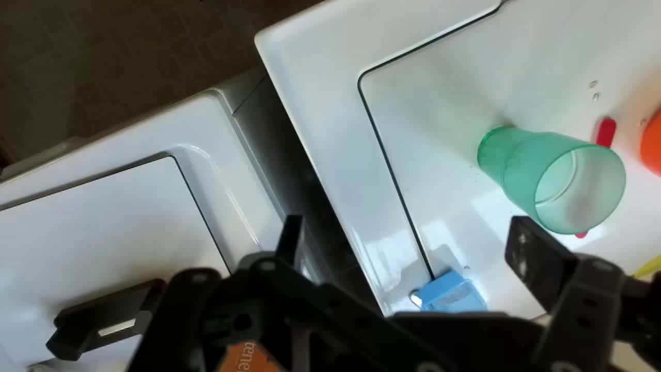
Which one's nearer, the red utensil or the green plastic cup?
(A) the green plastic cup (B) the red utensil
(A) the green plastic cup
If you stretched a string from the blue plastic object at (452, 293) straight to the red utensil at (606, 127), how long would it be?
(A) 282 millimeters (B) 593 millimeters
(A) 282 millimeters
